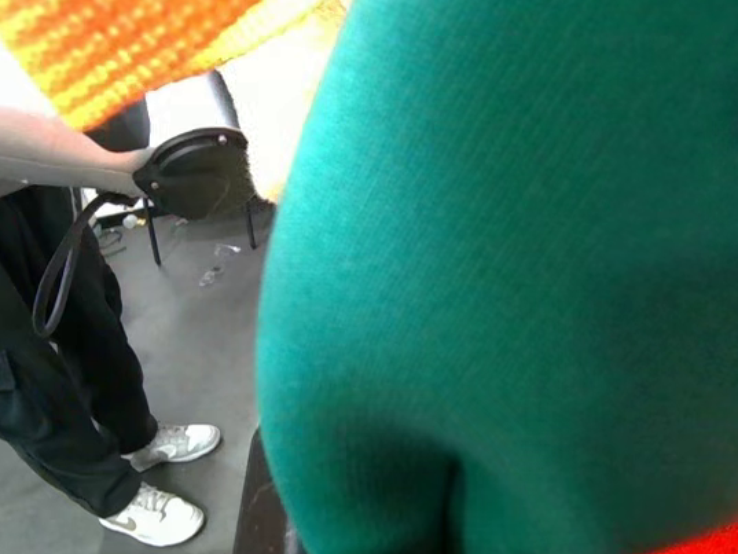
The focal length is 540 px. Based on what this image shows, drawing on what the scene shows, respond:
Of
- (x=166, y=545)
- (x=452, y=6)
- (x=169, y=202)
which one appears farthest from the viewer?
(x=166, y=545)

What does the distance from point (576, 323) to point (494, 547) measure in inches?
1.08

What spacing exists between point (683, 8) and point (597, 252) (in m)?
0.021

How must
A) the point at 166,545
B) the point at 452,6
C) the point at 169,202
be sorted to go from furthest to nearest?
the point at 166,545 > the point at 169,202 > the point at 452,6

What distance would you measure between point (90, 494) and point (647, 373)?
113.4 centimetres

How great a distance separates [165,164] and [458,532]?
242mm

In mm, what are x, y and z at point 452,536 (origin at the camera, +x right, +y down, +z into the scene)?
(9, 29, 61)

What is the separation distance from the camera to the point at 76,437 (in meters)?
0.911

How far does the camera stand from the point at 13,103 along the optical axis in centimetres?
22.0

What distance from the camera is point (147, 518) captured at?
1.022 m

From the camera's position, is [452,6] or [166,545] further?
[166,545]

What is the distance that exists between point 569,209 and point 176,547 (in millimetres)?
1169

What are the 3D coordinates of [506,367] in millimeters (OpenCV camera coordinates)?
(13, 9, 54)

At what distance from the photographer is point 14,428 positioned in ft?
2.745

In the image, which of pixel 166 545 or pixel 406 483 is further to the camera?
pixel 166 545

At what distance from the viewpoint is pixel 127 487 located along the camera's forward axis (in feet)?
3.327

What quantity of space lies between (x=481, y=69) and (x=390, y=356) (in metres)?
0.027

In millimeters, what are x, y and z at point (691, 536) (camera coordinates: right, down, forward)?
(39, 32, 68)

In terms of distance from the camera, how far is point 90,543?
1042mm

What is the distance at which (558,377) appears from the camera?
0.054 meters

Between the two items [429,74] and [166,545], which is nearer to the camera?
[429,74]

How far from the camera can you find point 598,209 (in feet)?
0.166

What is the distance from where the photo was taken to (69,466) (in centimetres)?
92.1
